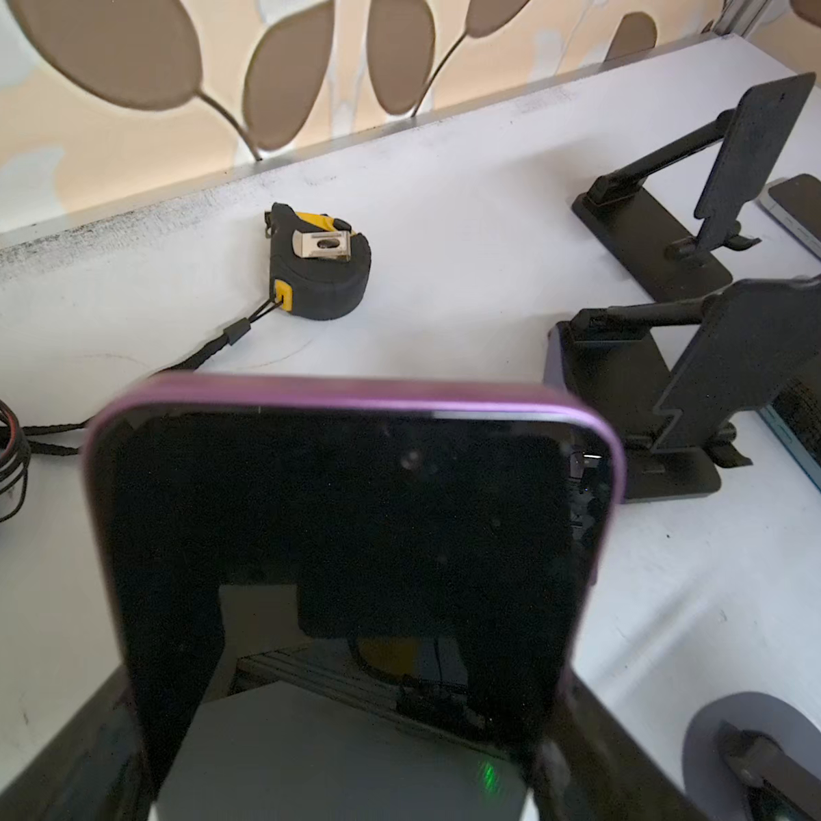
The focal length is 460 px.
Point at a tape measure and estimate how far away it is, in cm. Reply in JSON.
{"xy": [321, 258], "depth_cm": 26.9}
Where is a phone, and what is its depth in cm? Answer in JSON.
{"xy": [809, 209], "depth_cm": 39.5}
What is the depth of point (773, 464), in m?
0.283
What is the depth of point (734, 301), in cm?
18.8
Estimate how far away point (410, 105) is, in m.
0.422
